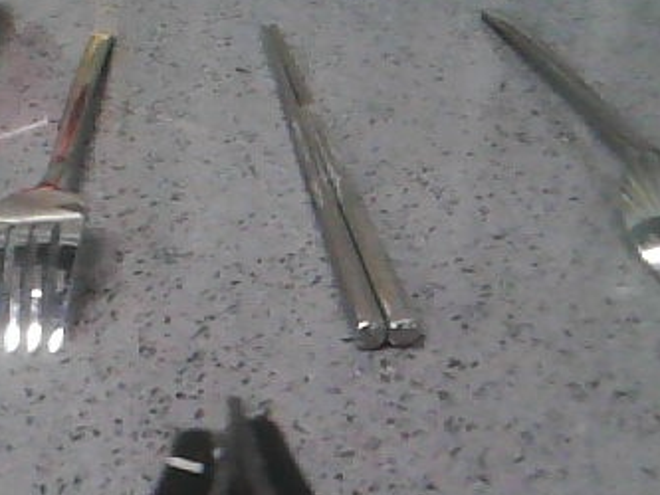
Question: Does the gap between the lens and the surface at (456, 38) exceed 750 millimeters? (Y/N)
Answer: N

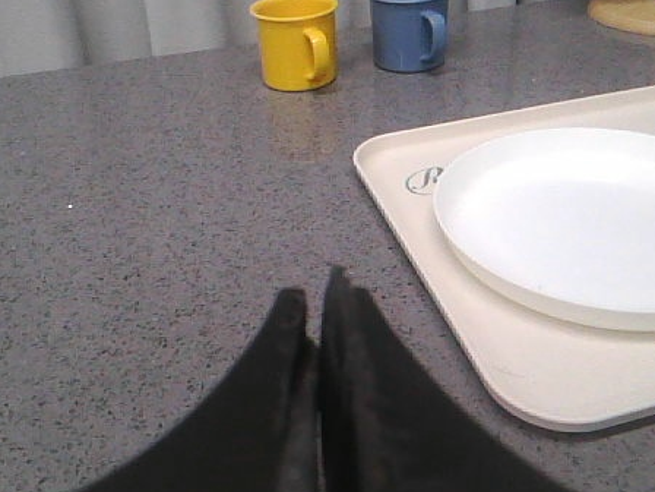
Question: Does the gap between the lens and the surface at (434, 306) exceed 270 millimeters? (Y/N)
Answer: Y

